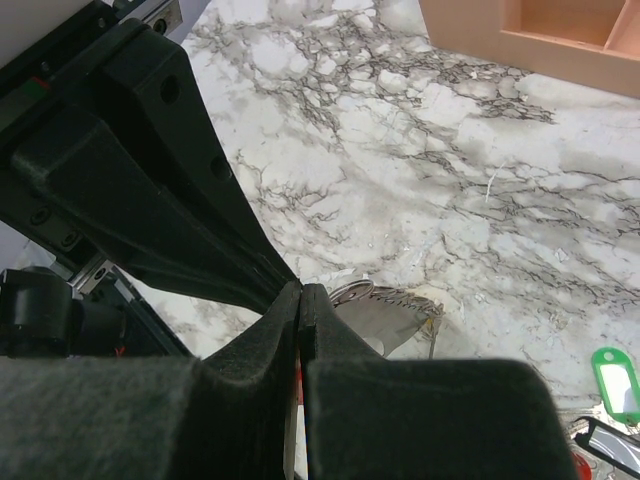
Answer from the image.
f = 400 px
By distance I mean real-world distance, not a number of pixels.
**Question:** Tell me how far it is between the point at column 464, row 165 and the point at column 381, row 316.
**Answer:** 195 mm

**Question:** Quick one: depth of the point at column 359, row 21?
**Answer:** 463 mm

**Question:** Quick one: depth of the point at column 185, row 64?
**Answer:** 109 mm

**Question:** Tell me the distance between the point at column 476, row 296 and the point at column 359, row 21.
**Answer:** 348 mm

